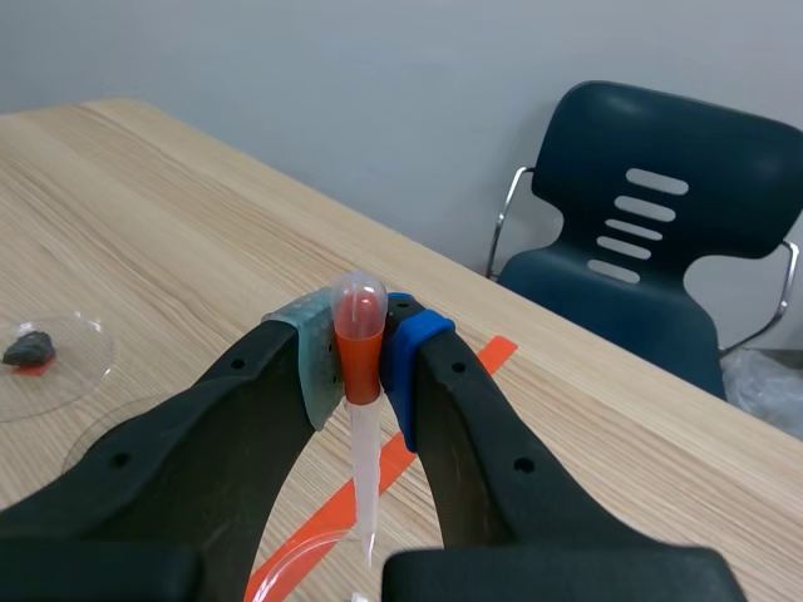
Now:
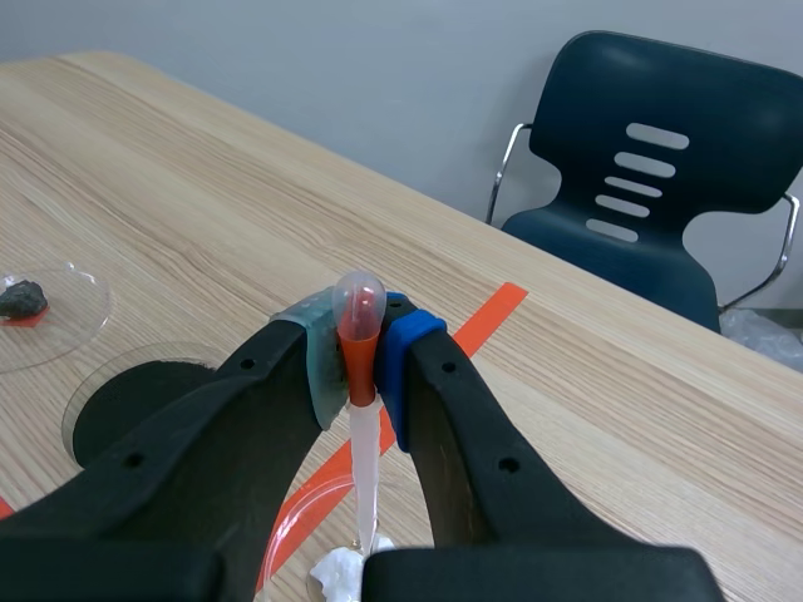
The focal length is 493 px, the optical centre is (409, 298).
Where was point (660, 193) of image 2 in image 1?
[661, 237]
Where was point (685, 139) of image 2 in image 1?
[685, 185]
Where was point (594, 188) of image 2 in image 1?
[595, 230]
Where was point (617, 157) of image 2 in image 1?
[618, 201]
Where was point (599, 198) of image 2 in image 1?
[600, 240]
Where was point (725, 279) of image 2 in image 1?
[728, 319]
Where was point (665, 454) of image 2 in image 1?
[645, 516]
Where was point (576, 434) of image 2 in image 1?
hidden
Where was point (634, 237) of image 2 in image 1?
[635, 278]
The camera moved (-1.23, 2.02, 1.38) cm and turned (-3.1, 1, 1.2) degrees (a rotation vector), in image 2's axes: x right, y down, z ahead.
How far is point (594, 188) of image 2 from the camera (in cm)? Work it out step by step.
In image 1: (595, 230)
Lens distortion: small
With the camera's turn undone = (595, 230) rotated by (3.1, -1, -1.2) degrees = (585, 199)
Disparity in y = 199 - 188 = 11 px
Pixels from centre = 199 - 298 = -99 px
Depth = (focal length * move down - pixels from centre * move ahead) / disparity = (493 * 2.02 - (-99) * 1.38) / 11 = (995.86 - (-136.62)) / 11 = 1132.48 / 11 = 103.0 cm
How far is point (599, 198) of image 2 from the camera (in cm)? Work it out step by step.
In image 1: (600, 240)
Lens distortion: small
With the camera's turn undone = (600, 240) rotated by (3.1, -1, -1.2) degrees = (590, 209)
Disparity in y = 209 - 198 = 11 px
Pixels from centre = 209 - 298 = -89 px
Depth = (focal length * move down - pixels from centre * move ahead) / disparity = (493 * 2.02 - (-89) * 1.38) / 11 = (995.86 - (-122.82)) / 11 = 1118.68 / 11 = 101.7 cm
